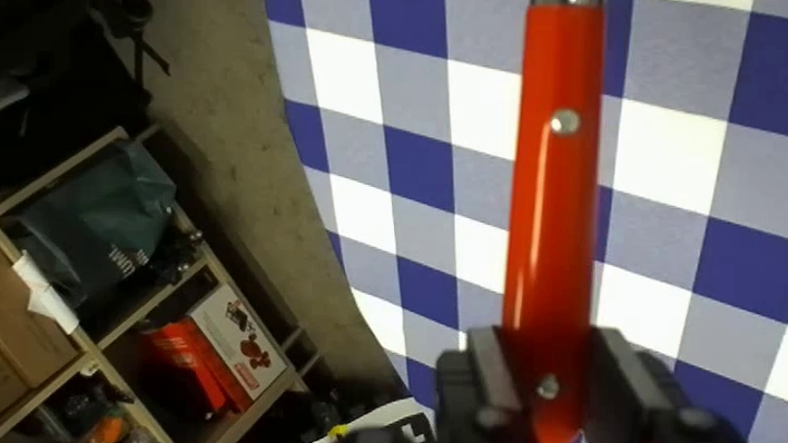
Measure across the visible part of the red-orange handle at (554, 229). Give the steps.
Real size ≈ 1.6 cm
Endpoints: (510, 227), (594, 231)
Size in the image = √((594 − 510)² + (231 − 227)²) = 84 px
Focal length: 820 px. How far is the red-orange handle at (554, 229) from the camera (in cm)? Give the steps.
Distance = focal length × real size / size in the image = 820 × 1.6 / 84 = 15.6 cm
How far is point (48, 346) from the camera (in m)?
1.797
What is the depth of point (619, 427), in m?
0.139
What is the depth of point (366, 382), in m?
2.038
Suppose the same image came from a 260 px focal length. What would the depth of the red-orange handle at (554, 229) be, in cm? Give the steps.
Distance = focal length × real size / size in the image = 260 × 1.6 / 84 = 5.0 cm
